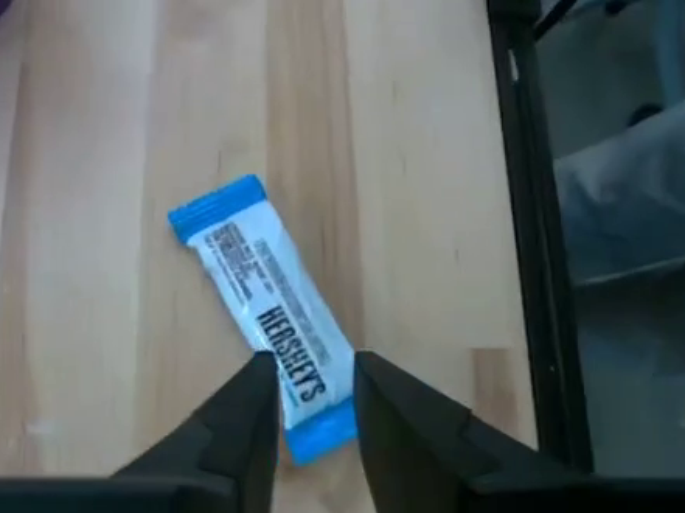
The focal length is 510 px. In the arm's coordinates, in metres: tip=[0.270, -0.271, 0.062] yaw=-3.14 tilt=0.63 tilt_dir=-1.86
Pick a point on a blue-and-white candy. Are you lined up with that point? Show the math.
Blue-and-white candy: pixel (267, 316)
Going straight down, the gripper lands at: (265, 385)
Error right in the picture: about -0.003 m
Error up in the picture: about 0.021 m
Picture right, in the arm's axes = (cos(yaw), sin(yaw)) = (cos(-3.14), sin(-3.14)) = (-1.000, -0.002)
Picture up, in the arm's axes = (-sin(yaw), cos(yaw)) = (0.002, -1.000)
Move = error right * picture right + error up * picture up = -0.003 * (-1.000, -0.002) + 0.021 * (0.002, -1.000) = (0.003, -0.021) m
Goal = tip + move = (0.270, -0.271) + (0.003, -0.021) = (0.273, -0.292) m
Distance to move = sqrt(0.003^2 + (-0.021)^2) = 0.021 m
Lined up (within 0.02 m)? 0.021 >= 0.02, so no
